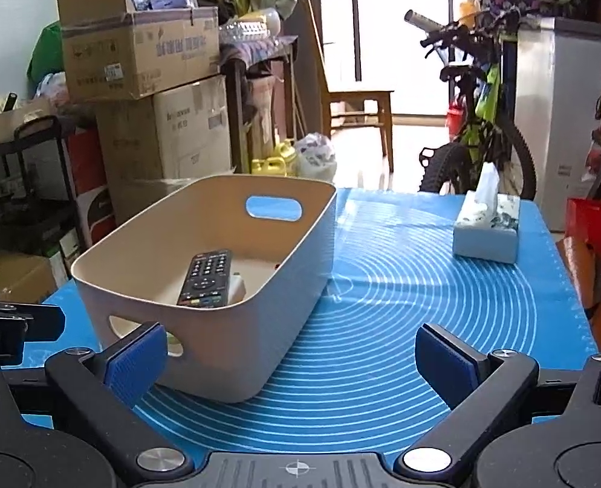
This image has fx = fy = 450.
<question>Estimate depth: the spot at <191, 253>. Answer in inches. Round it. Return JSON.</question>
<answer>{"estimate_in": 24}</answer>
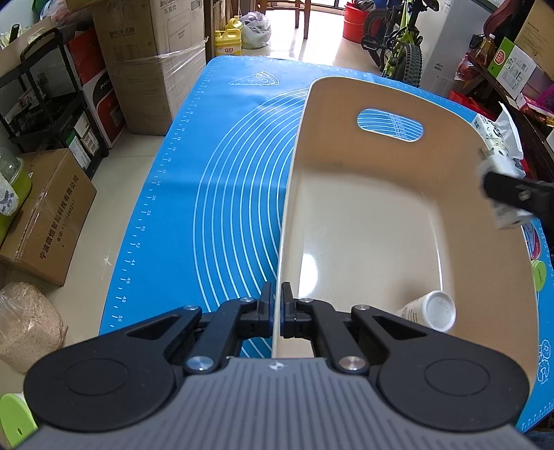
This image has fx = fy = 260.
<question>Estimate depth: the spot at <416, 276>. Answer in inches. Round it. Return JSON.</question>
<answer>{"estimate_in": 10}</answer>
